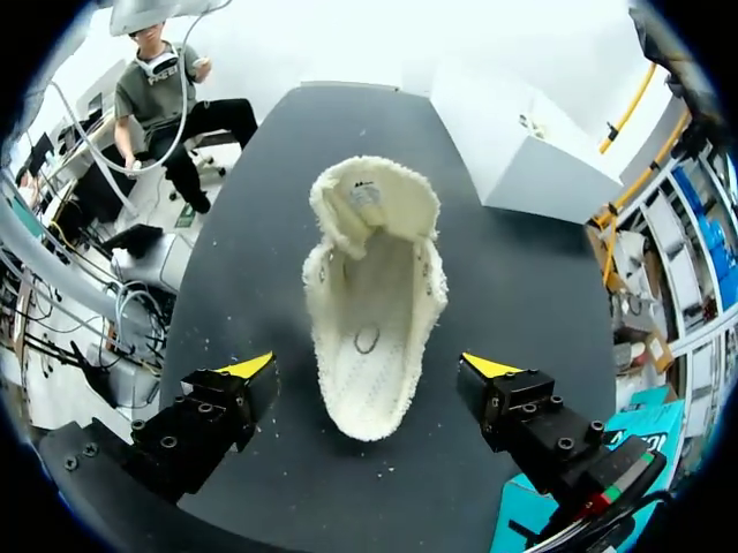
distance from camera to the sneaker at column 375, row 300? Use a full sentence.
The distance from the camera to the sneaker at column 375, row 300 is 24.3 cm.
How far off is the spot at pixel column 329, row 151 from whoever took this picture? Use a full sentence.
The spot at pixel column 329, row 151 lies at roughly 35.1 cm from the camera.
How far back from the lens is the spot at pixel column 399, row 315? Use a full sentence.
The spot at pixel column 399, row 315 is at a depth of 23.8 cm.
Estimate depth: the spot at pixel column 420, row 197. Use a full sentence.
In camera coordinates, the spot at pixel column 420, row 197 has a depth of 15.1 cm.
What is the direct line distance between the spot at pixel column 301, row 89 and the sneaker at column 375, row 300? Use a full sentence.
A string stretched from the spot at pixel column 301, row 89 to the sneaker at column 375, row 300 would measure 57.5 cm.
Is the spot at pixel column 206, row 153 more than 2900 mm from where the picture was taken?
Nope.
